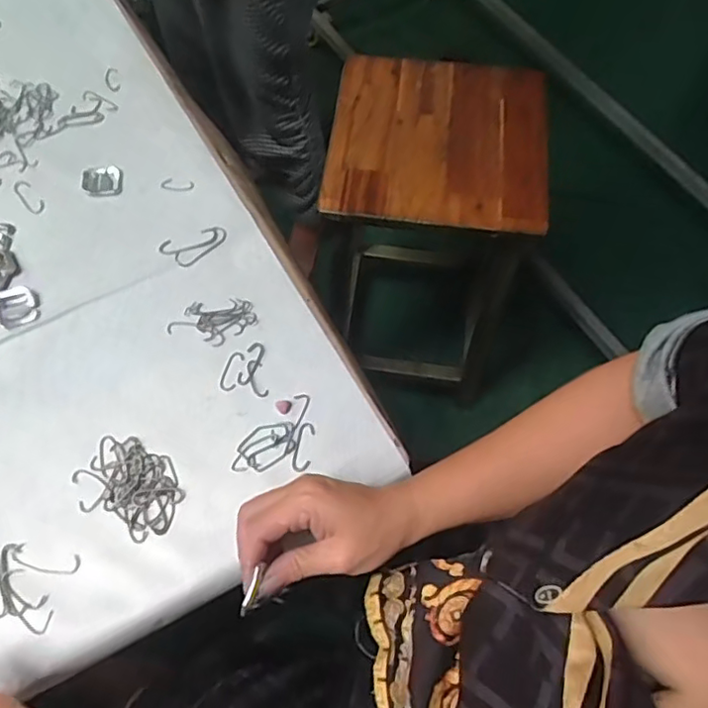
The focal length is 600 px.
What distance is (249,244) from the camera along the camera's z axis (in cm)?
53.4

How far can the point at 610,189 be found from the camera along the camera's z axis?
1414mm

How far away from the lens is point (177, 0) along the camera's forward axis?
0.962 m

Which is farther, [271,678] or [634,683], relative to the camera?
[271,678]

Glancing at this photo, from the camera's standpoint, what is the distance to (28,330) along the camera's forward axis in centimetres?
49.7

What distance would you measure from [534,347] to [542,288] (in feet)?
0.538

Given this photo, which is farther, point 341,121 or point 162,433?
point 341,121

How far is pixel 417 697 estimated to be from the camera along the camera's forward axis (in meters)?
0.365

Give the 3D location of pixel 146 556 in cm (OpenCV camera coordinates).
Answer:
(-14.8, 14.5, 42.6)

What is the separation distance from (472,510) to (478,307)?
33.98 inches

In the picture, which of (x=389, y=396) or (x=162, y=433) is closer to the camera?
(x=162, y=433)

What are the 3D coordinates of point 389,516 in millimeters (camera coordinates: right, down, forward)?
(23, 105, 387)

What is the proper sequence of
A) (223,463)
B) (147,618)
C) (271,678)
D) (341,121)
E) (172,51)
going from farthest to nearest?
1. (172,51)
2. (341,121)
3. (271,678)
4. (223,463)
5. (147,618)

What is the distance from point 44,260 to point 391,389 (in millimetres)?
869

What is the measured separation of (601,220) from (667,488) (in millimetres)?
1283

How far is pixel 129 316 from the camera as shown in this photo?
1.657 feet

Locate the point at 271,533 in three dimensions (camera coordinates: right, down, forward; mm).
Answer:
(-52, 112, 376)

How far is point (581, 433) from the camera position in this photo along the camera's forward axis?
1.302 feet

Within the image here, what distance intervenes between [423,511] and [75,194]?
0.434 metres

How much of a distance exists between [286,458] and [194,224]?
237 mm

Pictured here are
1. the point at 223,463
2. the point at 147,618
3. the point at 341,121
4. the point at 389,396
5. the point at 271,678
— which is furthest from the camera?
the point at 389,396

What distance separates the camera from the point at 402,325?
5.190 feet

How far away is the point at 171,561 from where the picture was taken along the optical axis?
0.425m
